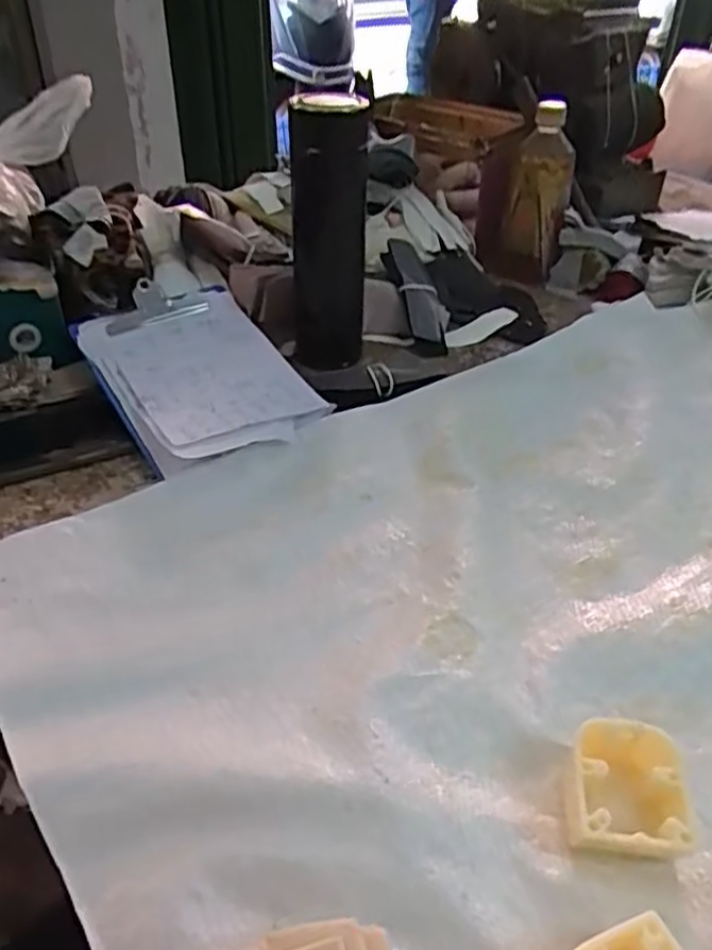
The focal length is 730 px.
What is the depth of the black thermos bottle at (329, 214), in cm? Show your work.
Edges: (329, 93), (329, 370)
Actual span: about 25.3 cm
Span in the image = 370 - 93 = 277 px
Depth = focal length * actual span / span in the image = 730 * 25.3 / 277 = 66.7 cm
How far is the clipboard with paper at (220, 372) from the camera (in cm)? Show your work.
Edges: (78, 327), (331, 410)
Actual span: about 22.0 cm
Span in the image = sqrt((331 - 78)^2 + (410 - 327)^2) = 266 px
Depth = focal length * actual span / span in the image = 730 * 22.0 / 266 = 60.4 cm
